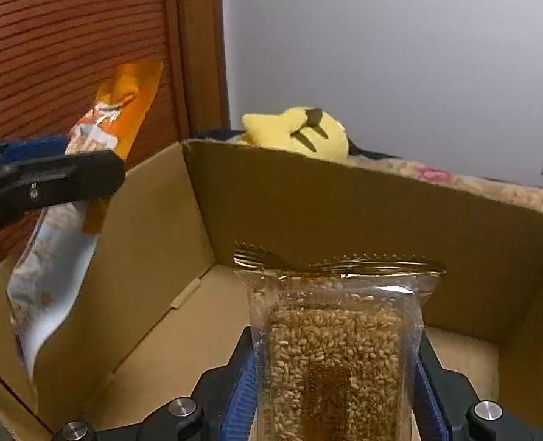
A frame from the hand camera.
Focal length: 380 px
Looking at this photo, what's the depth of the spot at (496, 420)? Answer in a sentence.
Judging by eye, the spot at (496, 420) is 2.4 in from the camera.
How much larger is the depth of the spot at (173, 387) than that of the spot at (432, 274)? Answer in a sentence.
How much farther the spot at (173, 387) is than the spot at (432, 274) from the camera: 5.9 in.
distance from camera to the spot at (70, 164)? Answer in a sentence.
The depth of the spot at (70, 164) is 5.1 in.
